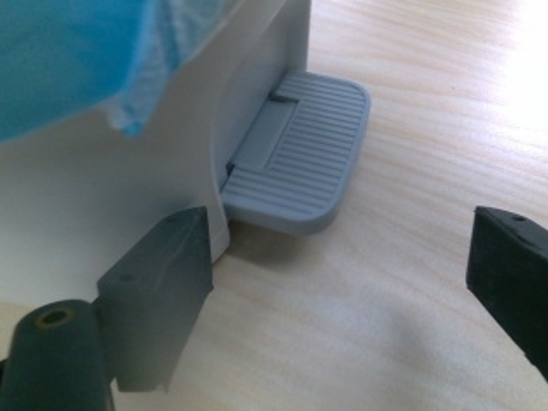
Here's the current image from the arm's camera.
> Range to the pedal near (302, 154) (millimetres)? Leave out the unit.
131
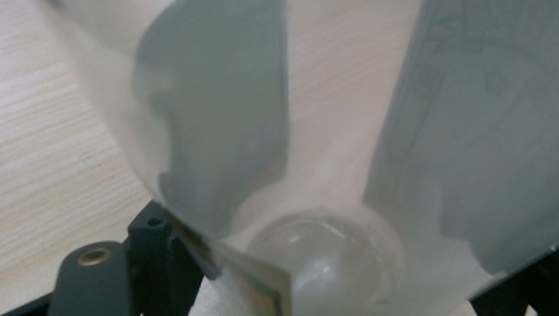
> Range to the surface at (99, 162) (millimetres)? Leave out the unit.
158
